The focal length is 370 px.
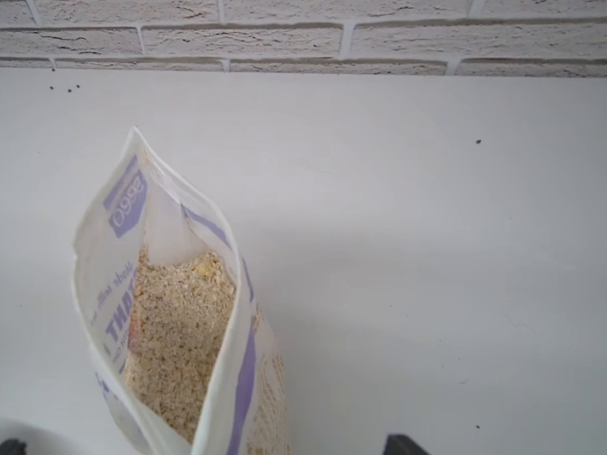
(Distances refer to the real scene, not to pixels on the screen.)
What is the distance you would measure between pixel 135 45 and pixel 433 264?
51.9 centimetres

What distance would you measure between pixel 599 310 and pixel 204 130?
443mm

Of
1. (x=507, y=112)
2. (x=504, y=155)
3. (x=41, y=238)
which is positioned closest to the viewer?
(x=41, y=238)

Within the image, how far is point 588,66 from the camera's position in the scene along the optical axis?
565 mm

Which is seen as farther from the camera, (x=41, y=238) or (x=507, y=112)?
(x=507, y=112)

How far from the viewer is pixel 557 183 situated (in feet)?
1.53

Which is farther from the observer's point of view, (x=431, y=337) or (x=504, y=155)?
(x=504, y=155)

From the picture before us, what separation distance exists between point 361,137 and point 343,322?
0.25m

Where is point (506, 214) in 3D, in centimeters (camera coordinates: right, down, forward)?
(19.3, -1.0, 43.3)

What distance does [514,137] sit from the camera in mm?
517

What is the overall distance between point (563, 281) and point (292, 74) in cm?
42.4

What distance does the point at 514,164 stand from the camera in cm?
48.5

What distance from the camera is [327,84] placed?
0.59 metres

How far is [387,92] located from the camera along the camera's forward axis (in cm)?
57.7

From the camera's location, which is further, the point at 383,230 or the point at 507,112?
the point at 507,112

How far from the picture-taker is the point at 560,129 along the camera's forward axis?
531 mm

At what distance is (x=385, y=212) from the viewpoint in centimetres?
42.6

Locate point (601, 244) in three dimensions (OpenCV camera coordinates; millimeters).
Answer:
(259, 18, 414)

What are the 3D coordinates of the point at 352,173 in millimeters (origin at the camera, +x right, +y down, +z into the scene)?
(50, -57, 463)

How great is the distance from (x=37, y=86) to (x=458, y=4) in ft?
2.13

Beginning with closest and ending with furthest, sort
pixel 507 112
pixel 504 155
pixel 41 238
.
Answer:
pixel 41 238, pixel 504 155, pixel 507 112

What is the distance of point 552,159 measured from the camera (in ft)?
1.62

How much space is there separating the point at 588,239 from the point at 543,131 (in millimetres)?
160
